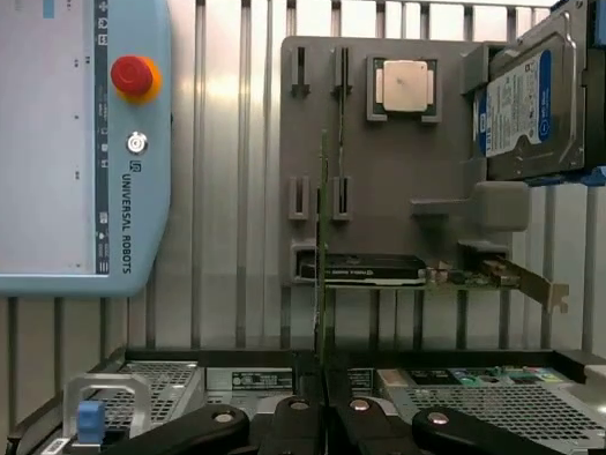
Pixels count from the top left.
i need the depth for the teach pendant seen at (36, 119) Answer: About 0.360m
What's the depth of pixel (352, 304) in this frame? Answer: About 0.409m
From this vantage point, how far off is the tray seen at (394, 176)? Answer: About 0.400m
Length of the straight line joining pixel (577, 62) and the tray seen at (394, 176)? Answer: About 0.168m
Which object, pixel (286, 191) or pixel (577, 62), has more distance to the camera? Answer: Pixel (286, 191)
